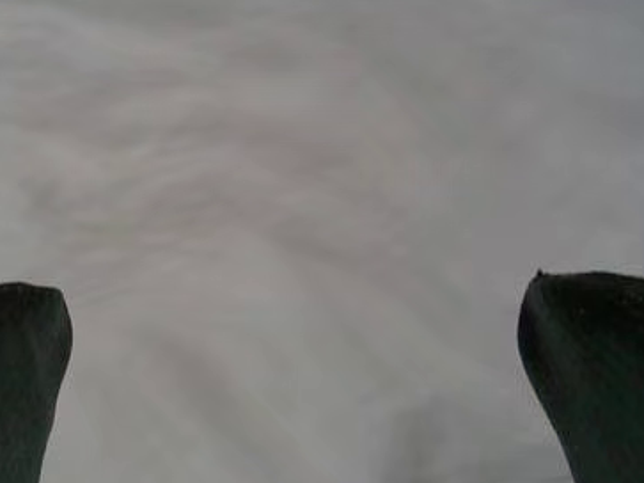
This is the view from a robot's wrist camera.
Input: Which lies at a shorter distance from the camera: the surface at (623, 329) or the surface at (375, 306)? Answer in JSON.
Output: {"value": "surface at (623, 329)"}
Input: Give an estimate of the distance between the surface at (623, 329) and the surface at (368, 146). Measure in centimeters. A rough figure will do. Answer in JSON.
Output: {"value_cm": 49}
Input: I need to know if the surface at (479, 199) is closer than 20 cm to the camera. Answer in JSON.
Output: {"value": false}
